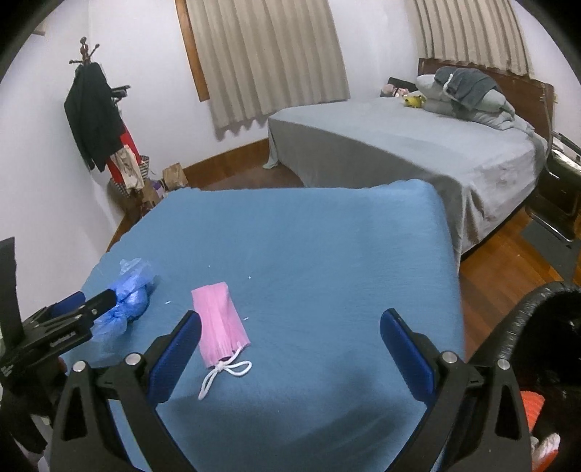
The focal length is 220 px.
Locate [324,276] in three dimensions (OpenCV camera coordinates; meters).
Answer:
(0.033, 0.028, 0.220)

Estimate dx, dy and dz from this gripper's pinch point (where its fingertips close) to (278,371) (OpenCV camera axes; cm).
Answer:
(-1.1, 6.0, 2.6)

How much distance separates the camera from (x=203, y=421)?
0.127 m

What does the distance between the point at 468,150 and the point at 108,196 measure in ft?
7.225

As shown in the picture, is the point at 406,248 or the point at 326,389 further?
the point at 406,248

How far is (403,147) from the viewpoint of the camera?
62.4 centimetres

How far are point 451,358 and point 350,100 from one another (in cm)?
299.7

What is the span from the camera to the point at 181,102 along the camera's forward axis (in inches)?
65.92

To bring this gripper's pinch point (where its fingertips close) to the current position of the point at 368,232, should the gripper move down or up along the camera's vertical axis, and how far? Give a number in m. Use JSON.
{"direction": "up", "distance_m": 0.055}

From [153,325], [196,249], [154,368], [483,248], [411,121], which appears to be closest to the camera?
[154,368]

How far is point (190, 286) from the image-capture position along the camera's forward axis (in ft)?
0.804

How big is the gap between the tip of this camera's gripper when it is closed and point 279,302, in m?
0.079

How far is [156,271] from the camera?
281 millimetres

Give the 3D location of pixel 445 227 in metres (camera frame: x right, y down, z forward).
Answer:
(0.214, -0.028, 0.255)

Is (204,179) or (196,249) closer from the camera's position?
(196,249)

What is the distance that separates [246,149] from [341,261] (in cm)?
229.8

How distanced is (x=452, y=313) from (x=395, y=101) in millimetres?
2178

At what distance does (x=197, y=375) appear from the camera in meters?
0.160

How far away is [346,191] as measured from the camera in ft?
1.101

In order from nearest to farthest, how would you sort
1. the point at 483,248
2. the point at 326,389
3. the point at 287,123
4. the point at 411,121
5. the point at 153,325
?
the point at 326,389 → the point at 153,325 → the point at 483,248 → the point at 411,121 → the point at 287,123

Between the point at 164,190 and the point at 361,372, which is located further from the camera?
the point at 164,190

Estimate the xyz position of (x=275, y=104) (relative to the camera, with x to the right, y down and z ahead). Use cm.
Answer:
(-16.2, -151.2, 200.9)

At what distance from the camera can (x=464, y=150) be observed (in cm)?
51.8

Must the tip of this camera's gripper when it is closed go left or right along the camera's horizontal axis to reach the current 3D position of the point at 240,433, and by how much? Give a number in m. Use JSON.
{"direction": "left", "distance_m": 0.038}

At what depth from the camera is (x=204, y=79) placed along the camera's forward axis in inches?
63.16

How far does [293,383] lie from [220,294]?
10.5 centimetres

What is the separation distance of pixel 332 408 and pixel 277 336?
7.8 centimetres
